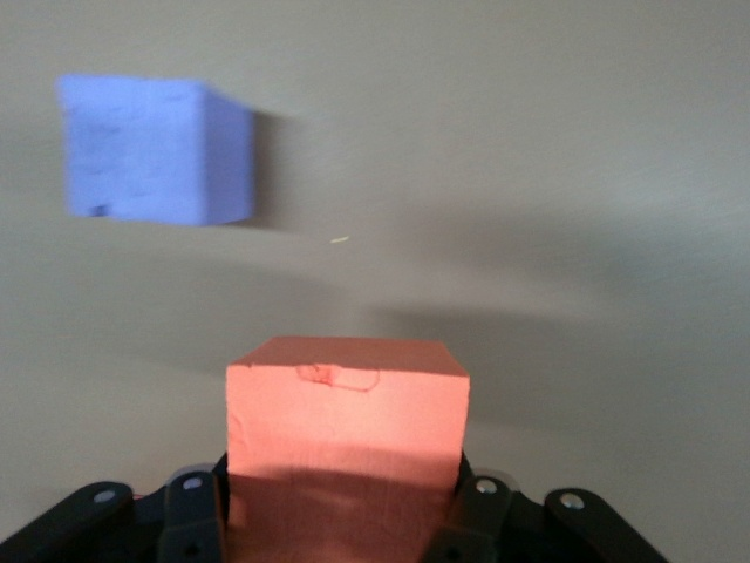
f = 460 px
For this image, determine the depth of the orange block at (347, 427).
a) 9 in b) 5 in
b
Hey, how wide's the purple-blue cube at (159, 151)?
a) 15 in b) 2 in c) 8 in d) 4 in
b
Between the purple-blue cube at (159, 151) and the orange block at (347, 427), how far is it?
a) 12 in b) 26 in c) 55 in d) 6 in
d
